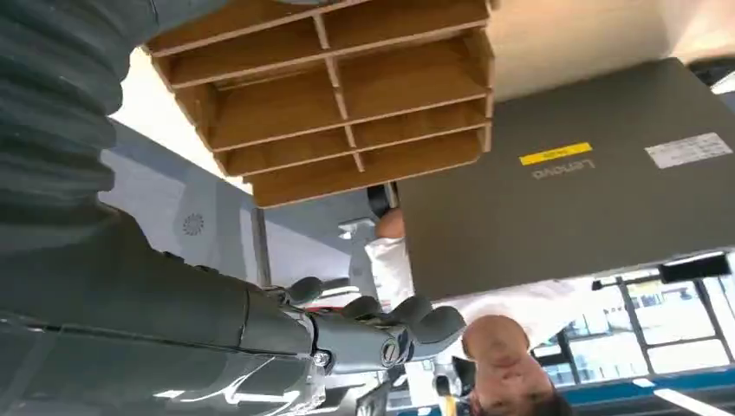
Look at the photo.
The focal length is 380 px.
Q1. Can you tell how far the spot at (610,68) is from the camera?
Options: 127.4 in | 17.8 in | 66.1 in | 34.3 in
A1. 17.8 in

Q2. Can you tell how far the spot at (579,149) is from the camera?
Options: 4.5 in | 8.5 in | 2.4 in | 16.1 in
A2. 16.1 in

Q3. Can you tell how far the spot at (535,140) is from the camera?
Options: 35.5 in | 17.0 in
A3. 17.0 in

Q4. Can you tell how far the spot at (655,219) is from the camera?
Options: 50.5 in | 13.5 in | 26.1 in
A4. 13.5 in

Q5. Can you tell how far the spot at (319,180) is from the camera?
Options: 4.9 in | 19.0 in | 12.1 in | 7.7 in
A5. 12.1 in

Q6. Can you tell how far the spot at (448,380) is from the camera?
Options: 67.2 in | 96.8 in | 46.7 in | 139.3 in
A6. 67.2 in

